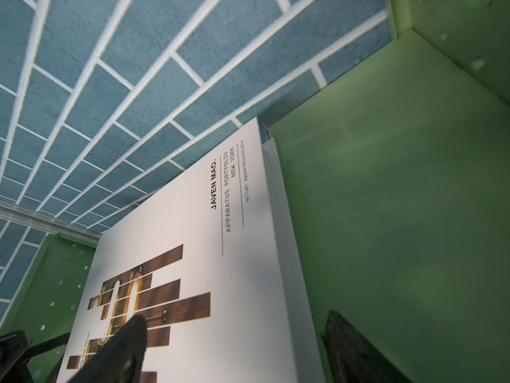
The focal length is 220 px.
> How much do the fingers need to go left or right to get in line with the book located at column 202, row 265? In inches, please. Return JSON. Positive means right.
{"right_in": -0.8}
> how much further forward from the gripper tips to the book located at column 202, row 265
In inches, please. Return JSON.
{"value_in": 2.1}
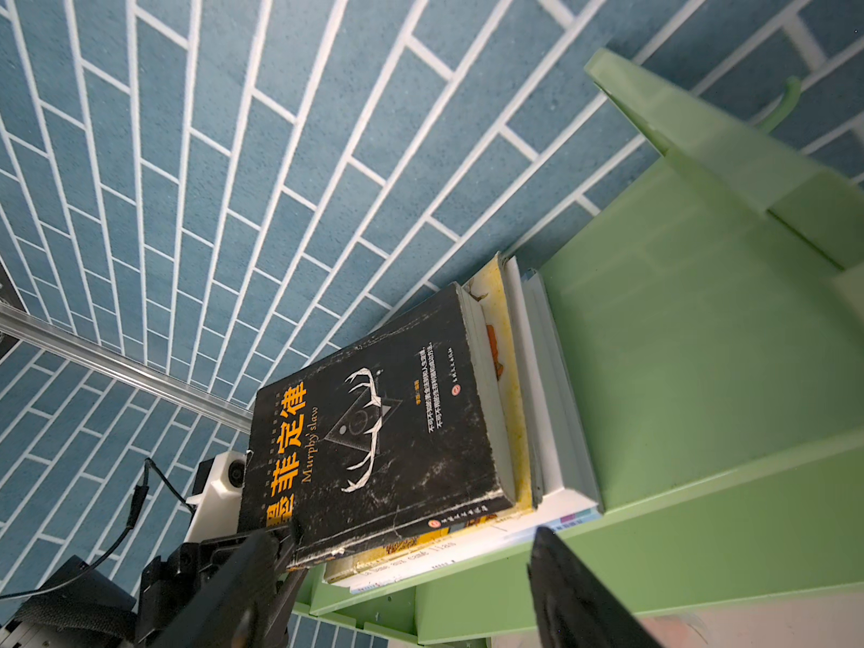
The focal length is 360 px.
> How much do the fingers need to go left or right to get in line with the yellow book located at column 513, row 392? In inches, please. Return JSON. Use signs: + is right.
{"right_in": 2.8}
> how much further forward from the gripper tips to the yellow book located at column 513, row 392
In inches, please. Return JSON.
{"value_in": 4.6}
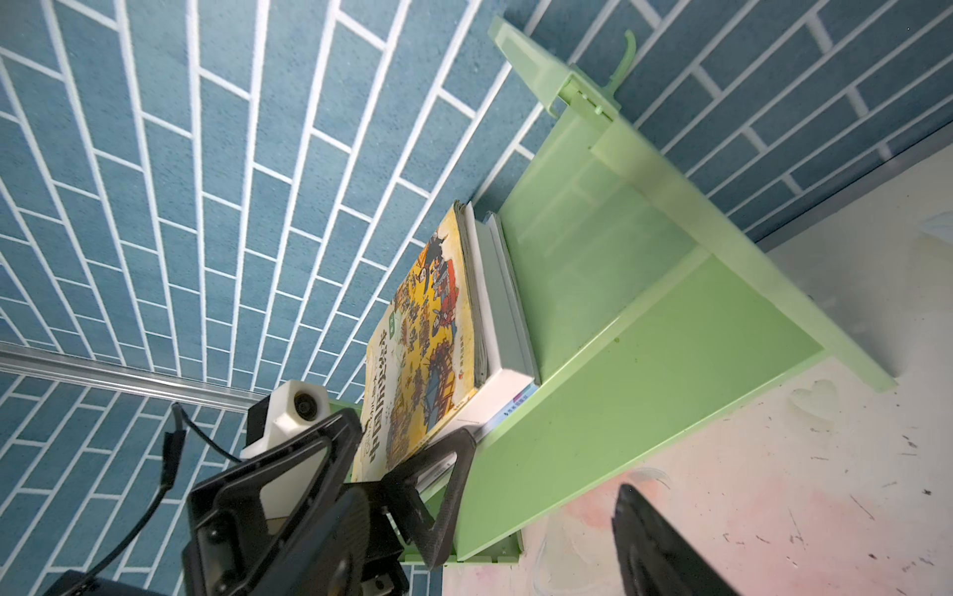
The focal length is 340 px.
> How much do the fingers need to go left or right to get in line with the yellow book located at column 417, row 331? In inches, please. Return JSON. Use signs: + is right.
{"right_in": -2.3}
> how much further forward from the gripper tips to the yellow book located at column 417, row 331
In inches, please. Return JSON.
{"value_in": 7.8}
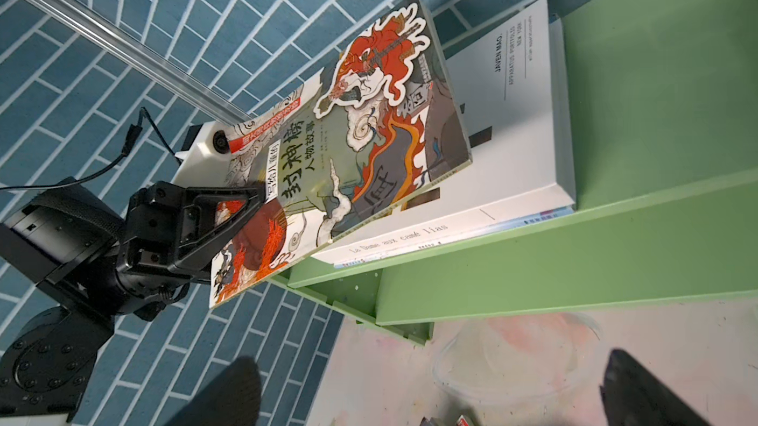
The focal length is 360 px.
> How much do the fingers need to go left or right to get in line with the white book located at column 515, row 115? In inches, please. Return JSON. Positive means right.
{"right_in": 2.6}
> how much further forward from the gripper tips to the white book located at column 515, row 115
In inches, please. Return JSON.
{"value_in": 7.3}
